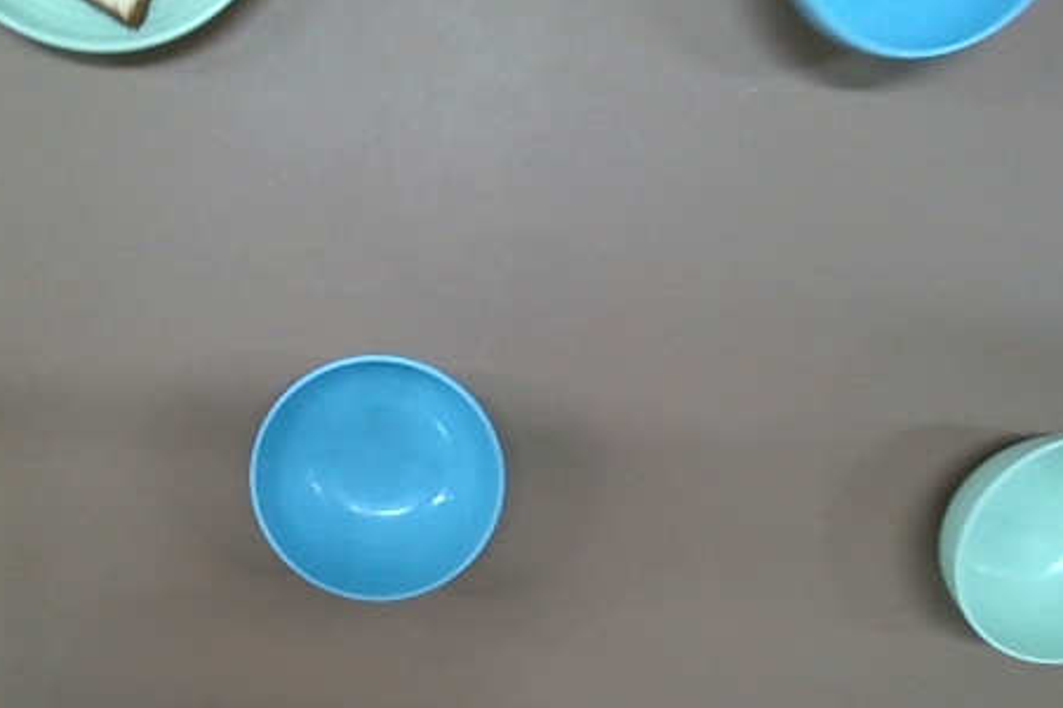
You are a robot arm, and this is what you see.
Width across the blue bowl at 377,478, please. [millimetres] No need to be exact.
137 mm
